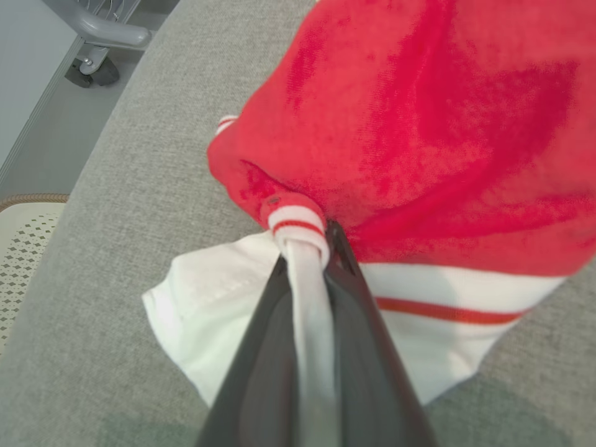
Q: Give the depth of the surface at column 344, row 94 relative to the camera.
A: The estimated depth of the surface at column 344, row 94 from the camera is 9.0 cm.
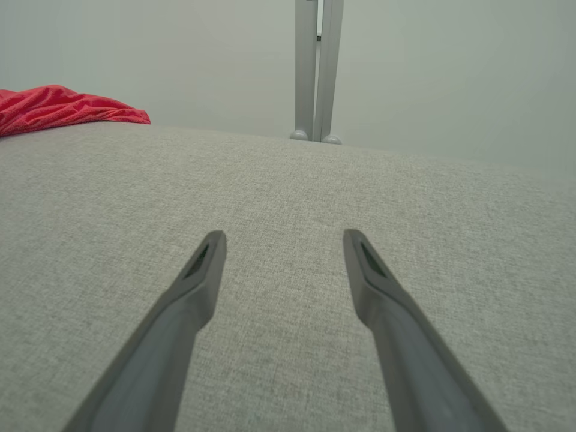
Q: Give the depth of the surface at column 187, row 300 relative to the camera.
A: The estimated depth of the surface at column 187, row 300 from the camera is 7.6 cm.
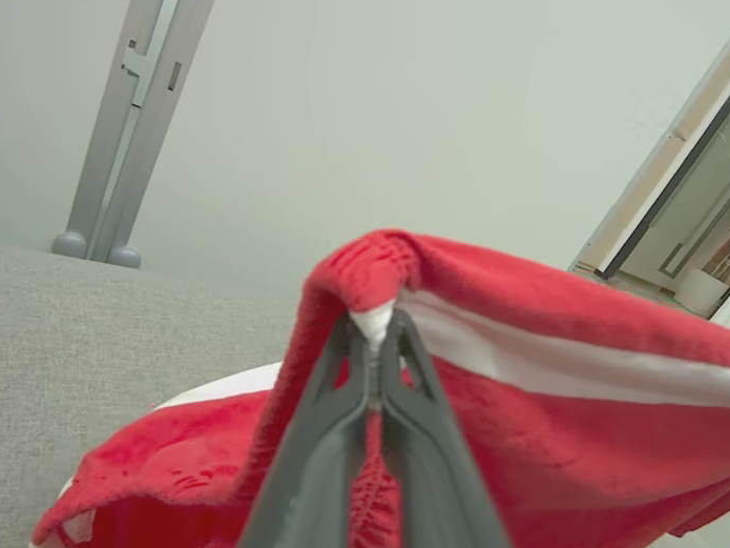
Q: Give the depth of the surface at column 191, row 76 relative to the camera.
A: The estimated depth of the surface at column 191, row 76 from the camera is 65.3 cm.
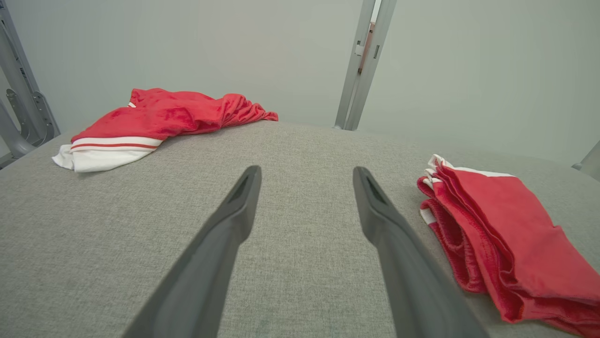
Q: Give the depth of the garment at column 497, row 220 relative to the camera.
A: The estimated depth of the garment at column 497, row 220 from the camera is 20.4 cm.
